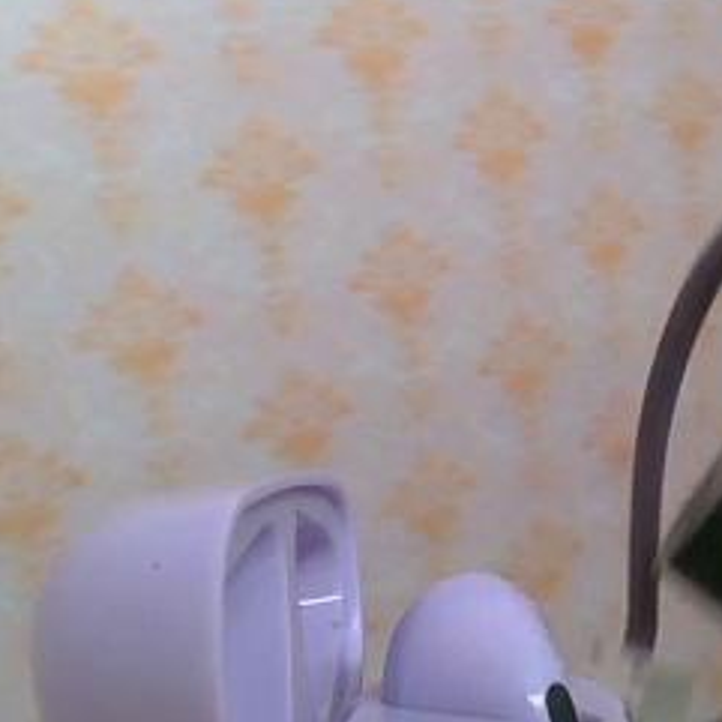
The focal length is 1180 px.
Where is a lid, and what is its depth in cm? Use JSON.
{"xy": [199, 618], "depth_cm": 6.2}
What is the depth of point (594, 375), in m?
0.706
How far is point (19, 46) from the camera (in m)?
0.496
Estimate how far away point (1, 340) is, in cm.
51.1
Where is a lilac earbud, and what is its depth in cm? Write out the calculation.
Position in the image: (471, 654)
Endpoints: (394, 635), (555, 654)
Size in the image = sqrt((555 - 394)**2 + (654 - 635)**2) = 162 px
True size ~ 1.2 cm
Depth = focal length * true size / size in the image = 1180 * 1.2 / 162 = 8.7 cm
